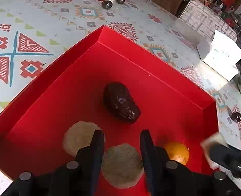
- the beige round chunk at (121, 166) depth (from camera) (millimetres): 109
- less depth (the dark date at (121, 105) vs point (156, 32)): dark date at (121, 105)
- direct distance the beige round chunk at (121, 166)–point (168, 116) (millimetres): 136
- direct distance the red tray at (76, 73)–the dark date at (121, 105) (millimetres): 75
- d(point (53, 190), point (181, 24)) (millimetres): 699
